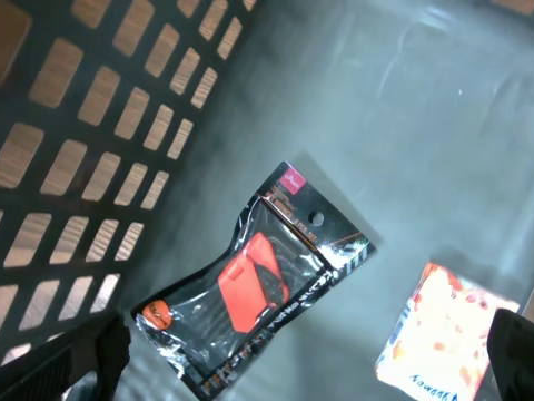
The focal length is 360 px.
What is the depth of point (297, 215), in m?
0.23
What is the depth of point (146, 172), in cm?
21.7
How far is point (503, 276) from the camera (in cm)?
22.4
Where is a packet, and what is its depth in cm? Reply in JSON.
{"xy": [210, 321], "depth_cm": 22.7}
